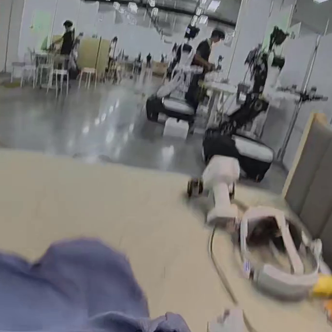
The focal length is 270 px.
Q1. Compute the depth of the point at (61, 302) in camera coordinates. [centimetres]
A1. 39.9 centimetres

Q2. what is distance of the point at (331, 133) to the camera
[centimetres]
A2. 81.9 centimetres

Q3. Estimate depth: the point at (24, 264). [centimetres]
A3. 44.9 centimetres

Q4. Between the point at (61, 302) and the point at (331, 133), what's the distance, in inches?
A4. 36.0 inches

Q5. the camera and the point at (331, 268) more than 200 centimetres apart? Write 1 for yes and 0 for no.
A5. 0

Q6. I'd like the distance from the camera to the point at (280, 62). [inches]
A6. 86.7 inches

